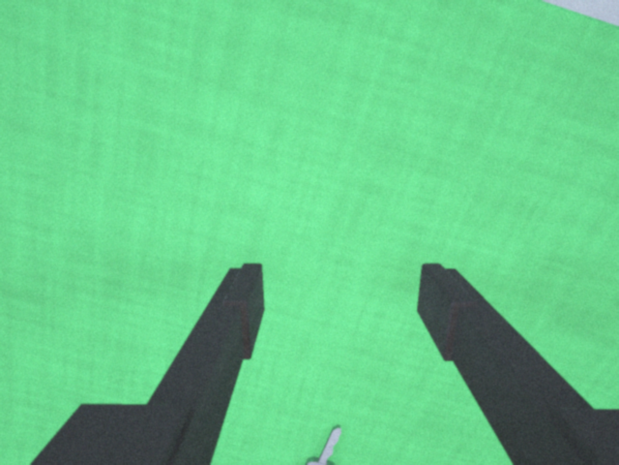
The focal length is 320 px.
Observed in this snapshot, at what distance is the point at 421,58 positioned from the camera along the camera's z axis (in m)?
0.143

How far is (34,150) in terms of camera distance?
0.523ft

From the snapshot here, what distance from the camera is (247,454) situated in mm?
220

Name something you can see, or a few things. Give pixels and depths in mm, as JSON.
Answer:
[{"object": "key", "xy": [326, 449], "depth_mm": 212}]

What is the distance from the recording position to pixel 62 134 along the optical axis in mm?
157

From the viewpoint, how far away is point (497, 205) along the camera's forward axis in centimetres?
16.3

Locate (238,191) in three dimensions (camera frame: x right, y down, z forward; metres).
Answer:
(-0.036, -0.021, 0.164)

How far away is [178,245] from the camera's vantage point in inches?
6.83

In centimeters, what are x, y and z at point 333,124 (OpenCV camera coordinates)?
(1.1, -5.1, 15.3)

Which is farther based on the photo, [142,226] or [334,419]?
[334,419]

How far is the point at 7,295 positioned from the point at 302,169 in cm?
18.4

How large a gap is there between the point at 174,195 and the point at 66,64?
7.3 cm

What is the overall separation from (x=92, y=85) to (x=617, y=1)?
1.195 metres

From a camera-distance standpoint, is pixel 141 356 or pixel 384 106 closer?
pixel 384 106

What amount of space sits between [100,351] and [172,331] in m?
0.048

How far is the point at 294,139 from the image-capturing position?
6.11 inches

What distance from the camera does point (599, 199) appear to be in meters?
0.161
